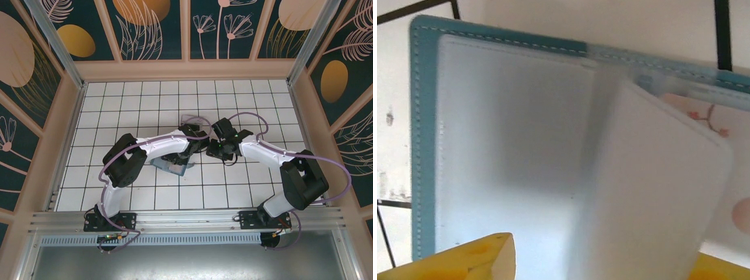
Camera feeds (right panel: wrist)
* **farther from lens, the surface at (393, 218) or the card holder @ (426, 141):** surface at (393, 218)
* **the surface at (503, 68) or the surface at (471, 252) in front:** surface at (471, 252)
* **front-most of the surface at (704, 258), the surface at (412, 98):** surface at (704, 258)
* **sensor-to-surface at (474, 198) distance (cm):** 14.2
